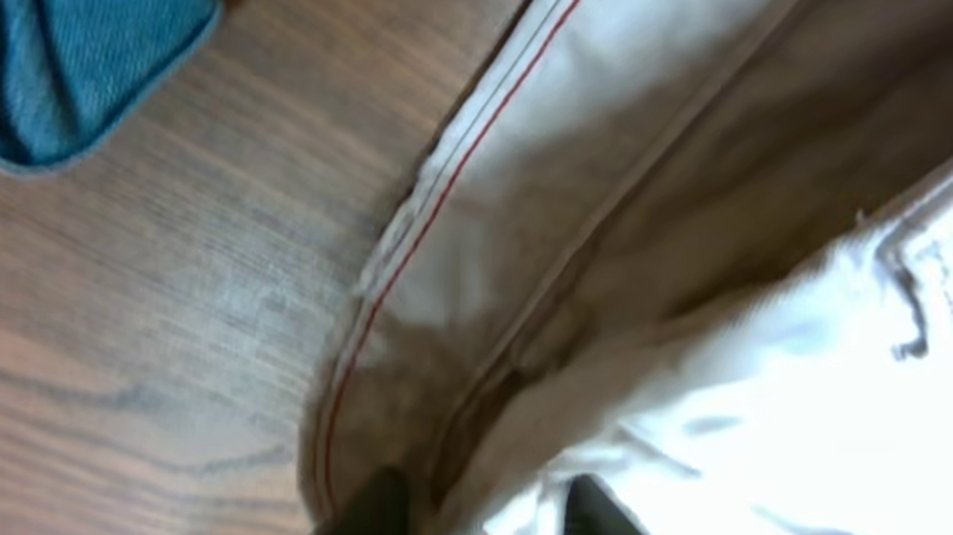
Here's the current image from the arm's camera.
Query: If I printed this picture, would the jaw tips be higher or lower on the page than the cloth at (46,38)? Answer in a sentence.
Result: In the picture, the jaw tips appear lower than the cloth at (46,38).
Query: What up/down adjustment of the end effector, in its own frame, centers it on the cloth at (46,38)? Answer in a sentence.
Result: In the end effector's frame, the vertical correction needed to align with the cloth at (46,38) is 6.7 cm up.
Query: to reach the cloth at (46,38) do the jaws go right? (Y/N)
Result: N
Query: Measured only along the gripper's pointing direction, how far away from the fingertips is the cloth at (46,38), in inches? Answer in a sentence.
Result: The forward offset of the cloth at (46,38) from the gripper's fingertips along the gripper's pointing direction is 1 inch.
